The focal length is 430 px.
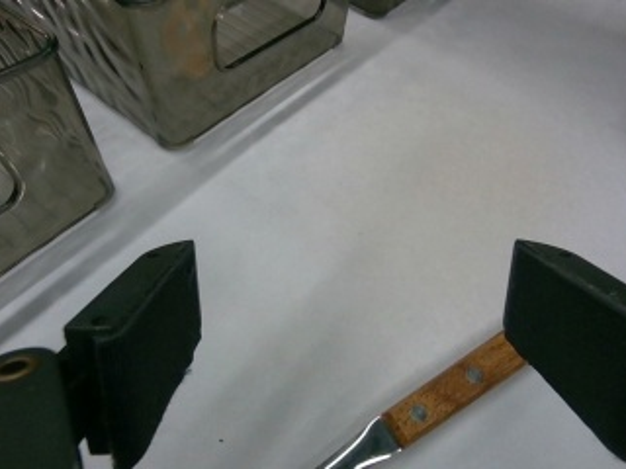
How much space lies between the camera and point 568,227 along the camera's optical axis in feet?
0.70

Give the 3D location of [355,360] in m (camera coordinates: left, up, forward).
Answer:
(-0.017, -0.050, 0.166)

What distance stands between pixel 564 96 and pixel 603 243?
0.12 meters

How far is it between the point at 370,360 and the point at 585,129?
21.0 cm

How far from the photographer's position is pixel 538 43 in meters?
0.31

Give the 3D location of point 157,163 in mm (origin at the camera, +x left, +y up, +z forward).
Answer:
(78, 36, 213)

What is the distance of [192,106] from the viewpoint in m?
0.21

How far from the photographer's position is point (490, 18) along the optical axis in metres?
0.33

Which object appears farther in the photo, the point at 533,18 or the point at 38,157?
the point at 533,18

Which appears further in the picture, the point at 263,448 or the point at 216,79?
the point at 216,79

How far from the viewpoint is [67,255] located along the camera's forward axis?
0.591 ft

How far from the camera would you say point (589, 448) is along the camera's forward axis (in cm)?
15.6

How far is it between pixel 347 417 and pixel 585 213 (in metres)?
0.17

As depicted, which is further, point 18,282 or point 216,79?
point 216,79

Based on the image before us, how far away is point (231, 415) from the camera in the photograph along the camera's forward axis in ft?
0.49

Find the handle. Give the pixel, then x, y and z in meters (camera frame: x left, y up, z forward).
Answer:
(450, 387), at (-0.050, -0.056, 0.152)

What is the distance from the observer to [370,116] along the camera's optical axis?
0.813 feet

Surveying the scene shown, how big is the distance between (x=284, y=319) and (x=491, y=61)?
239 millimetres
